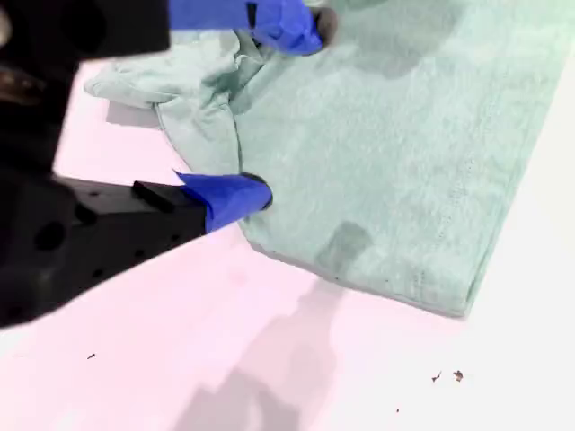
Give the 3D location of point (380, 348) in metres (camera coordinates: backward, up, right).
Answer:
(-0.127, -0.046, 0.032)

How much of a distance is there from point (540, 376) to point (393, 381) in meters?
0.043

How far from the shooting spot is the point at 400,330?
0.413 ft

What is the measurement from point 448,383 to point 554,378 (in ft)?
0.094

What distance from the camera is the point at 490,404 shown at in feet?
0.344

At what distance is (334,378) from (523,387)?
6.0 centimetres

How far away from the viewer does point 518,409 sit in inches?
3.98

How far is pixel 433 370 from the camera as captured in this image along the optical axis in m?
0.116

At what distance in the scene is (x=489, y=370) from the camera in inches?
4.27

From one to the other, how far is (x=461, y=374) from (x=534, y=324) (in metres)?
0.027

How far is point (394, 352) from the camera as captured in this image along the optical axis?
12.4 centimetres

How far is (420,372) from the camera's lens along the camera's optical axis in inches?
4.62

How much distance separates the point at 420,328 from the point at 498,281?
1.17 inches

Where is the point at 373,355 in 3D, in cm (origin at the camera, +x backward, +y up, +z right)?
(-12.7, -4.9, 3.0)

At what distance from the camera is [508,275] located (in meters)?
0.115

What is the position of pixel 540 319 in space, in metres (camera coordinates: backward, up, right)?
(-0.107, -0.030, 0.076)

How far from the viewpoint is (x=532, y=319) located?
4.24 inches
